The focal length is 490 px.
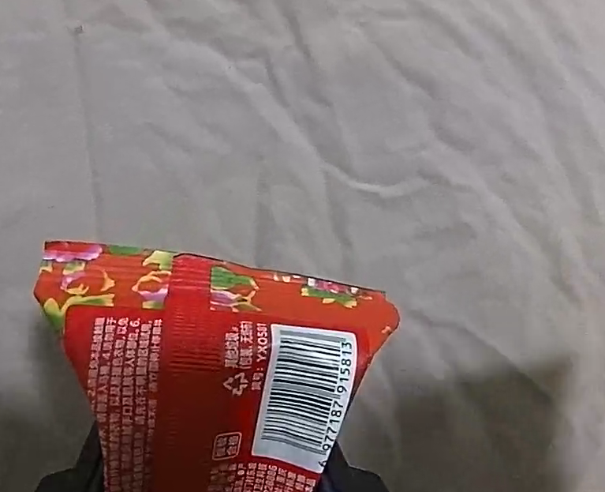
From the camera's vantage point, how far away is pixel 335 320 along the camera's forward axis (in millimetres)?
94

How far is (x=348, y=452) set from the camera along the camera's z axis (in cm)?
15.6

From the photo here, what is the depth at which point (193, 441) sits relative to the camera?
0.080m

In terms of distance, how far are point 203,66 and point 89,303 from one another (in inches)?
4.24

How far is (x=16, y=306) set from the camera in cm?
13.3

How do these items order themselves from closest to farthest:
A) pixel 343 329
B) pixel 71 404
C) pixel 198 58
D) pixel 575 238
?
1. pixel 343 329
2. pixel 71 404
3. pixel 198 58
4. pixel 575 238

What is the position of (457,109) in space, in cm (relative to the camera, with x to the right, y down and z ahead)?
(6.5, -5.6, 18.5)

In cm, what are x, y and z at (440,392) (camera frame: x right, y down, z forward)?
(5.3, 5.2, 16.9)

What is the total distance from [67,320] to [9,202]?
8.4 cm

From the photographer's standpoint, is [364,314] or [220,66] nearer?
[364,314]

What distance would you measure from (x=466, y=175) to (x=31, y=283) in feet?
0.535

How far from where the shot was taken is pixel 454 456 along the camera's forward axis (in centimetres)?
16.8

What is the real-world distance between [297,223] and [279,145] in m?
0.027

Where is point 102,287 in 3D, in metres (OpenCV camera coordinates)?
(-0.036, 0.007, 0.082)

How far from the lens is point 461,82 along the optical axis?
0.614ft

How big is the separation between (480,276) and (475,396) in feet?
0.150

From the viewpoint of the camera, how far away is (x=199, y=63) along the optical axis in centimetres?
15.7

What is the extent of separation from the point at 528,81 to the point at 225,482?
0.682ft

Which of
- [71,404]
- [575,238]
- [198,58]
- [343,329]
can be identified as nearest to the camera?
[343,329]

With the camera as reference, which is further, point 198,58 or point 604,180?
point 604,180

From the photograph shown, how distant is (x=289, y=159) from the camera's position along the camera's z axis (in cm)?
16.3

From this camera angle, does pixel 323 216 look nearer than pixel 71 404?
No

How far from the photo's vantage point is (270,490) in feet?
0.280
